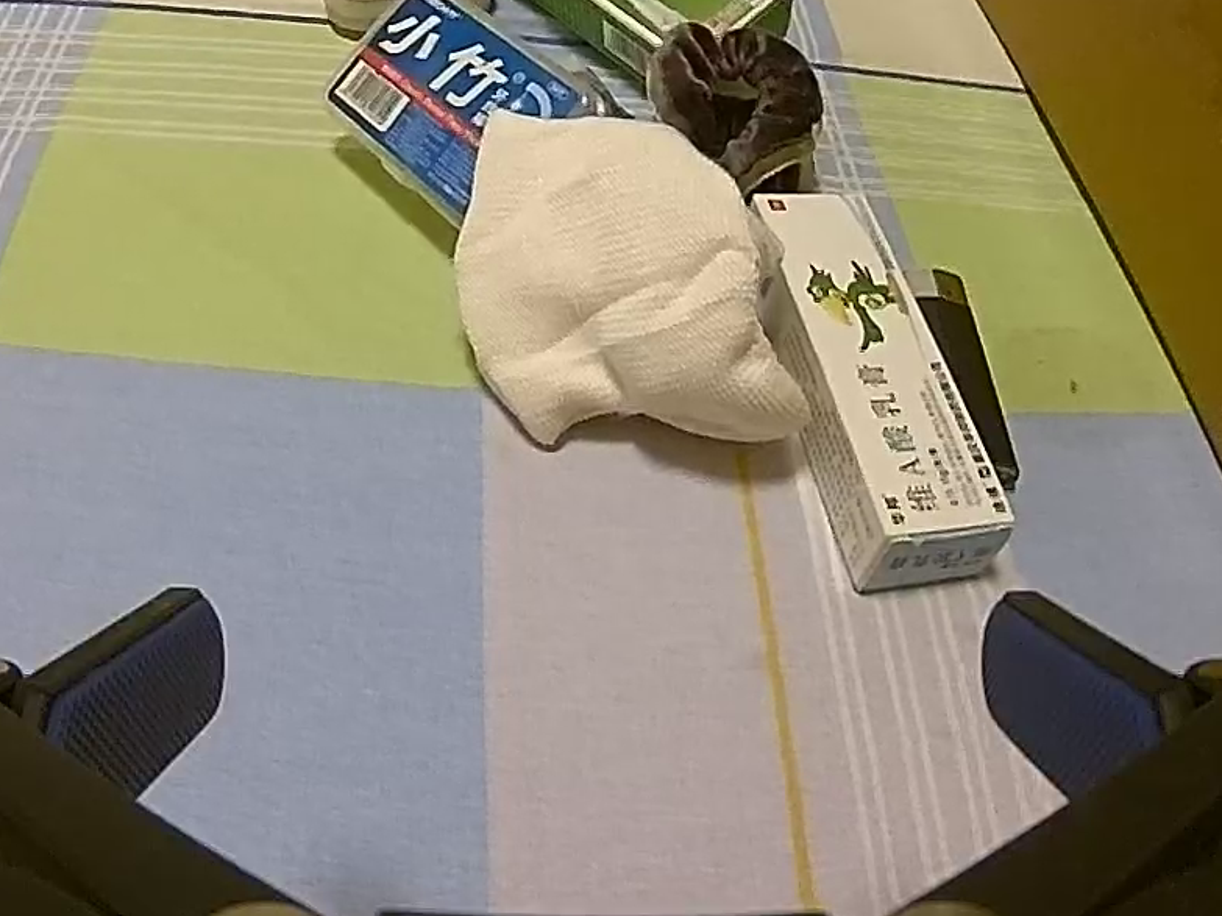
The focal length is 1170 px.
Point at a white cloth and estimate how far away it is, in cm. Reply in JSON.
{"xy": [604, 261], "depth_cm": 29.0}
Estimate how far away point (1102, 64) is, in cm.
40.6
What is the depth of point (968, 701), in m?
0.27
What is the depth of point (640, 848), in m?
0.23
